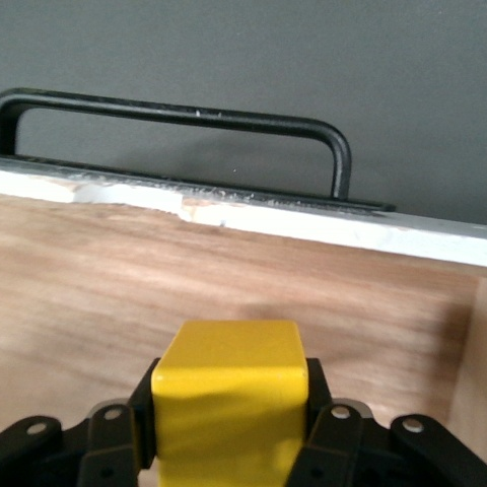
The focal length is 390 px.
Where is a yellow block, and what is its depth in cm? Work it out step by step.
Position in the image: (229, 379)
Edge pixels: (154, 403), (305, 403)
Span in the image = 305 − 154 = 151 px
Real span ≈ 4.6 cm
Distance = focal length × real span ÷ span in the image = 390 × 4.6 ÷ 151 = 11.9 cm
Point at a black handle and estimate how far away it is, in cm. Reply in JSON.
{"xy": [11, 103], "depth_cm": 17.0}
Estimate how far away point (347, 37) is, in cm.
26.8
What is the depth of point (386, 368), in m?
0.204
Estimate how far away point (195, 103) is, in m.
0.292
